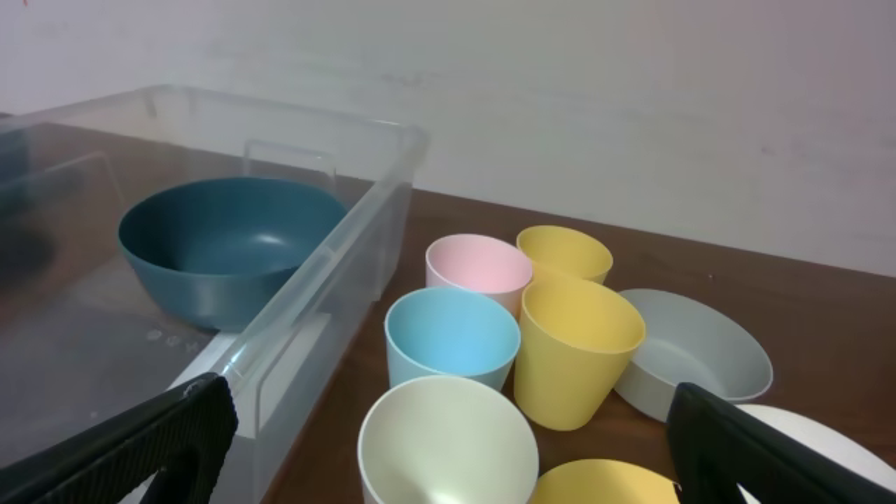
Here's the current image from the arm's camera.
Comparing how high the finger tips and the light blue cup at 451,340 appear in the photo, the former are lower.
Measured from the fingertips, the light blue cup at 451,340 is 0.205 metres away.
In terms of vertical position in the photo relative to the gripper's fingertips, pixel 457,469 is further down.
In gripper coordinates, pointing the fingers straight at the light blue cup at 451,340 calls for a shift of 0.004 metres to the right and 0.107 metres down.
